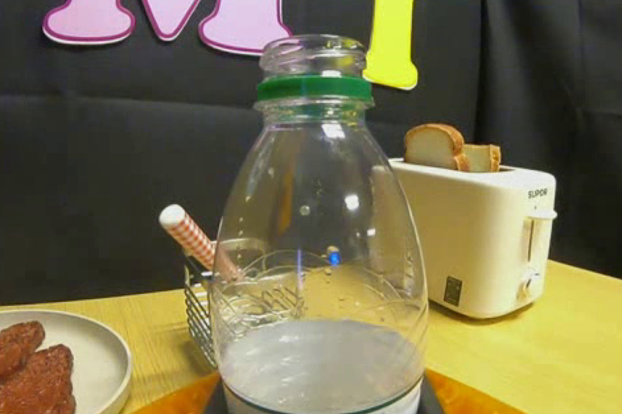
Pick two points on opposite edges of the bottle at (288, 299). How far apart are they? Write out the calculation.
Real size ≈ 5.7 cm
Edges: (210, 299), (425, 299)
Size in the image = 425 − 210 = 215 px
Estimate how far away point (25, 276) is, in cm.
38.9
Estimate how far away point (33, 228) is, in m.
0.391
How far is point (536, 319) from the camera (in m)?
0.413
